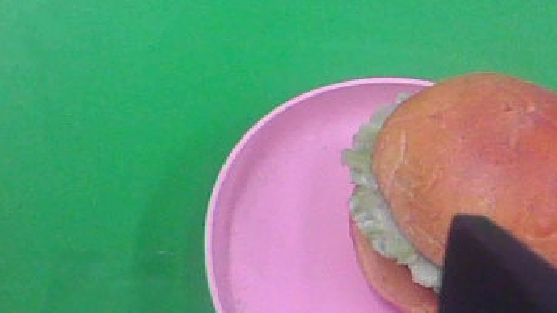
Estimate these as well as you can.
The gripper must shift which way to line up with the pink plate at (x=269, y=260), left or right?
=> Right
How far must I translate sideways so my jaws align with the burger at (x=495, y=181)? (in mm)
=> Right: 112 mm
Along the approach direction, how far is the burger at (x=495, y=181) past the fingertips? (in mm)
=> Approximately 170 mm
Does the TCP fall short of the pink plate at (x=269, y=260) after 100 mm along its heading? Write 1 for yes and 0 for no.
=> 1
